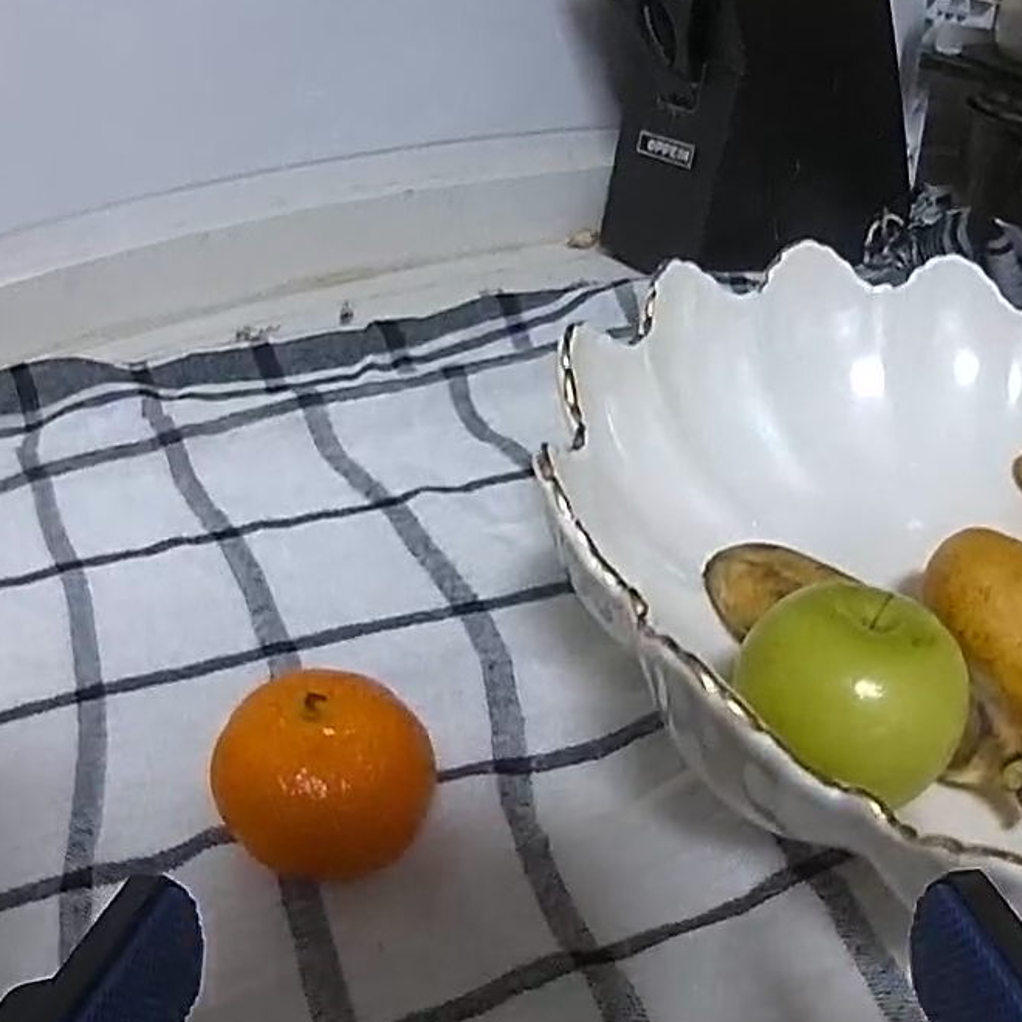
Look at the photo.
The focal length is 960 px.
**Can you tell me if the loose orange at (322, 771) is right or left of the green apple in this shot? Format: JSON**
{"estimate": "left"}

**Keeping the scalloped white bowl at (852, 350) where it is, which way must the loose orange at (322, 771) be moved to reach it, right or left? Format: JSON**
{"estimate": "right"}

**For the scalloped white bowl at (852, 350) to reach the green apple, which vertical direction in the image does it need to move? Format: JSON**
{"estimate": "down"}

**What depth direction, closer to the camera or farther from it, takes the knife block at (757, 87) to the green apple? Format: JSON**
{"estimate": "closer"}

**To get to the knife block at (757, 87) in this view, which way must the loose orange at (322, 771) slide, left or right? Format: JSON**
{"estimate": "right"}

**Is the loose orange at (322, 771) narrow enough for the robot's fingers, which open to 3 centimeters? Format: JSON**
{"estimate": false}

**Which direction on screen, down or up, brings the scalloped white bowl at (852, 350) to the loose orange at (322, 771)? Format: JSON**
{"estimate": "down"}

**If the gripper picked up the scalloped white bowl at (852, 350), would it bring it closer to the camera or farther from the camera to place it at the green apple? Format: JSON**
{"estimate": "closer"}

